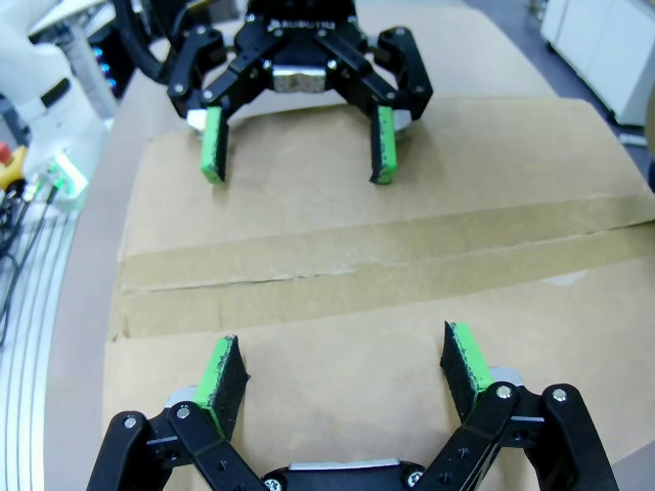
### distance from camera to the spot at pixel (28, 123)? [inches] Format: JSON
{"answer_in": 17.9}

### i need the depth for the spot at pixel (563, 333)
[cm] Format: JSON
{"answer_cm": 15.1}

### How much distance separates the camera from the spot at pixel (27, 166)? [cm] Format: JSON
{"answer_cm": 54.7}

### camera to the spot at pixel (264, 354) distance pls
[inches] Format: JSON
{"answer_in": 6.4}

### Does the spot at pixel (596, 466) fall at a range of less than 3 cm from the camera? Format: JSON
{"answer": false}

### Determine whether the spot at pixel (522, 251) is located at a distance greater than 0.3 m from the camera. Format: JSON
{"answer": false}

